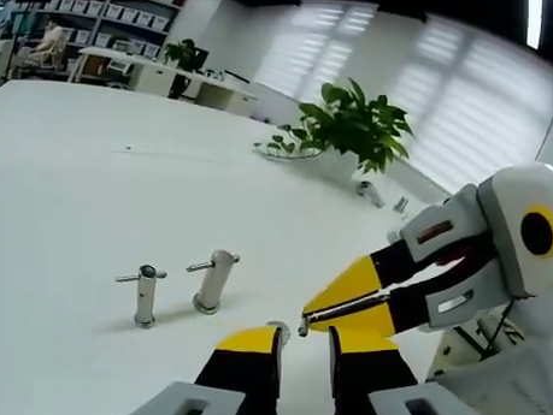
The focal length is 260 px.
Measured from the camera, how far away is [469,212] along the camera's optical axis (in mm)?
121

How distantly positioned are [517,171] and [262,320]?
249mm

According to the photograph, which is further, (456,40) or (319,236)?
(456,40)

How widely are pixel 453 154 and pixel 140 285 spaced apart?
2.475 m

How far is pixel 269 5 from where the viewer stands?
3938 millimetres

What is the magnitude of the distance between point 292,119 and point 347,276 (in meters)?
3.369

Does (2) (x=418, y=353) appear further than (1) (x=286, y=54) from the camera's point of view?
No

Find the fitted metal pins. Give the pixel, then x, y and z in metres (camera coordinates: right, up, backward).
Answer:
(212,279), at (-0.055, -0.061, -0.207)

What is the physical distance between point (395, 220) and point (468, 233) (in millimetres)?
776

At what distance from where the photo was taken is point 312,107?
794 mm

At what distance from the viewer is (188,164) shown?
0.487 metres

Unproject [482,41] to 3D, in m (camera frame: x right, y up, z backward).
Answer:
(2.032, 1.756, -1.530)

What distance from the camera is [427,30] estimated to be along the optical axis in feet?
6.440

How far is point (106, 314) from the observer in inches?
6.55

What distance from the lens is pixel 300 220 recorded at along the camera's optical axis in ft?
1.602

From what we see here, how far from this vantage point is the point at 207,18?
13.185 feet

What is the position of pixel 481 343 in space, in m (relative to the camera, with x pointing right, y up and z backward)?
(1.859, -1.264, -1.531)

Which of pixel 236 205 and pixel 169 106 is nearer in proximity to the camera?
pixel 236 205
